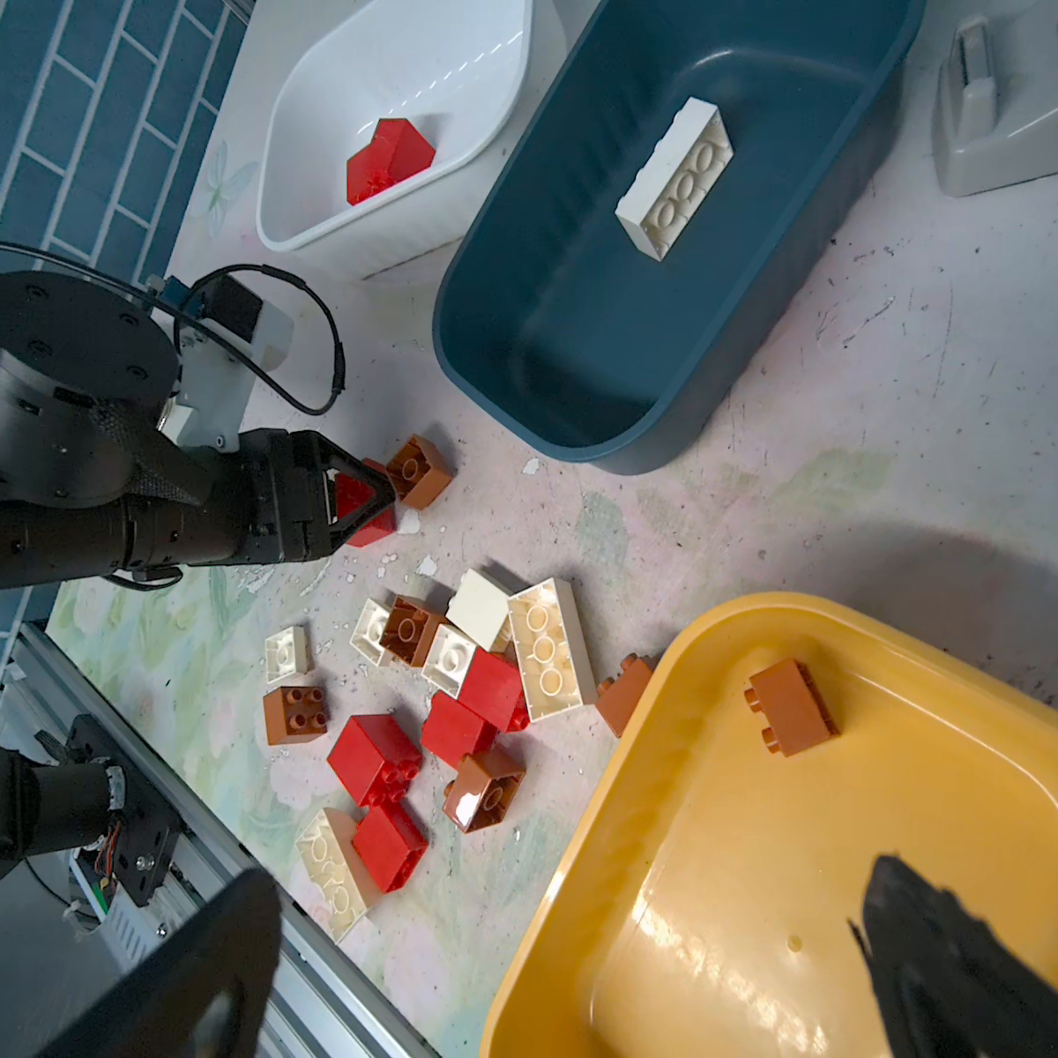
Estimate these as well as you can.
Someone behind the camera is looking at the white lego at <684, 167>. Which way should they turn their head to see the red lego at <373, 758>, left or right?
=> Left.
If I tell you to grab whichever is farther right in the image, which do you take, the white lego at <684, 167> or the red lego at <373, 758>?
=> The white lego.
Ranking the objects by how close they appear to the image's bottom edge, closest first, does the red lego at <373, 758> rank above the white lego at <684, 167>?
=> Yes.
